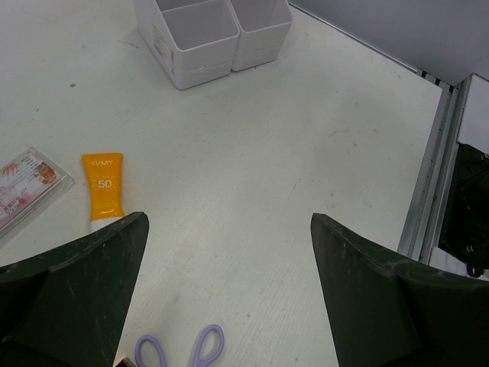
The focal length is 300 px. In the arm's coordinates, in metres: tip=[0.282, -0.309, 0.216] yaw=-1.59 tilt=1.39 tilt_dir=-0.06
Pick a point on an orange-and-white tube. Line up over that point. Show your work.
Orange-and-white tube: at (105, 191)
Spot straight below the gripper: (199, 289)
Offset right in the image ≈ -0.110 m
Offset up in the image ≈ 0.094 m
Image right, in the arm's axes = (cos(yaw), sin(yaw)) = (cos(-1.59), sin(-1.59)) = (-0.019, -1.000)
Image up, in the arm's axes = (-sin(yaw), cos(yaw)) = (1.000, -0.019)
Move = offset right × image right + offset up × image up = -0.110 × (-0.019, -1.000) + 0.094 × (1.000, -0.019) = (0.096, 0.108) m
Goal = tip + move = (0.282, -0.309) + (0.096, 0.108) = (0.378, -0.201) m
Length of the move = √(0.096² + 0.108²) = 0.144 m
Lined up already (within 0.02 m)? 0.144 ≥ 0.02, so no
